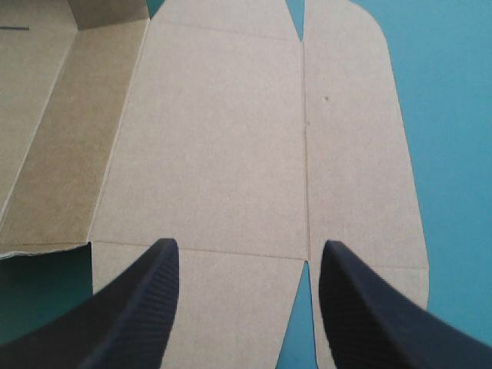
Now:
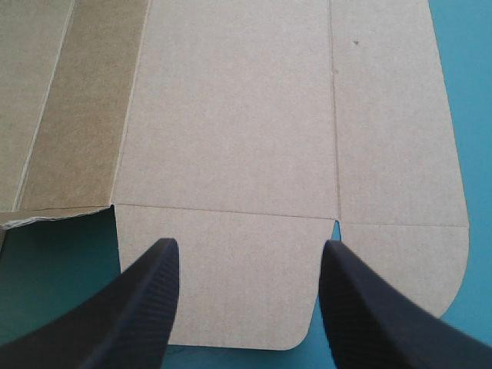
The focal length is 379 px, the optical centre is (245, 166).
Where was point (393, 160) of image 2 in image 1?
[359, 205]
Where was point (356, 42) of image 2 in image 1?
[326, 98]
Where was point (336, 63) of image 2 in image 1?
[307, 115]
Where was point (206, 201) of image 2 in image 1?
[181, 239]
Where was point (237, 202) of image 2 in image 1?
[211, 241]
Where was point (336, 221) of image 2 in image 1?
[305, 262]
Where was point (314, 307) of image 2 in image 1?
[282, 346]
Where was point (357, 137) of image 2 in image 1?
[326, 183]
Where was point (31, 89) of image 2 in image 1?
[19, 130]
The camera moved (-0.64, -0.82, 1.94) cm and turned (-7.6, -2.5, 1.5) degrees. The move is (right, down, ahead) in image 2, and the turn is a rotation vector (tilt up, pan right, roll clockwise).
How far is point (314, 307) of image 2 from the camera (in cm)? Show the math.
In image 1: (282, 346)
Lens distortion: small
Without the rotation = (282, 346) rotated by (7.6, 2.5, -1.5) degrees = (300, 287)
Disparity in y = 287 − 307 = -20 px
Pixels from centre = 287 − 166 = 121 px
Depth = (focal length × move down − pixels from centre × move ahead) / disparity = (379 × (-0.82) − 121 × 1.94) / (-20) = (-310.78 − 234.74) / (-20) = -545.52 / (-20) = 27.3 cm
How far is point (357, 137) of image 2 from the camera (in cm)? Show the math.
In image 1: (326, 183)
Lens distortion: small
Without the rotation = (326, 183) rotated by (7.6, 2.5, -1.5) degrees = (344, 130)
Disparity in x = 344 − 357 = -13 px
Pixels from centre = 344 − 245 = 99 px
Depth = (focal length × move right − pixels from centre × move ahead) / disparity = (379 × (-0.64) − 99 × 1.94) / (-13) = (-242.56 − 192.06) / (-13) = -434.62 / (-13) = 33.4 cm
